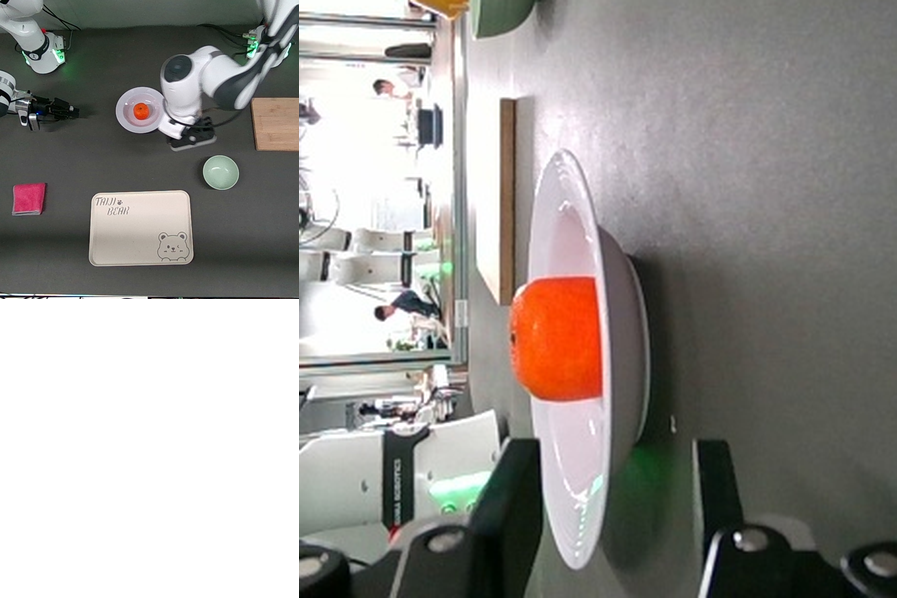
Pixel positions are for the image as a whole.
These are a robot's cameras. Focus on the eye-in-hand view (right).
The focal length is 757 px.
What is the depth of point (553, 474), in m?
0.45
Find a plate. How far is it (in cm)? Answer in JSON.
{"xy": [578, 195], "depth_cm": 36.5}
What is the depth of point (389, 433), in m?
0.93
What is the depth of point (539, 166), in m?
0.68
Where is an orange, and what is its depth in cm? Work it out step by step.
Location: (559, 337)
Edges: (553, 277), (559, 401)
Size in pixels = √((559 − 553)² + (401 − 277)²) = 124 px
Real size ≈ 6.4 cm
Depth = focal length × real size ÷ size in pixels = 757 × 6.4 ÷ 124 = 39.1 cm
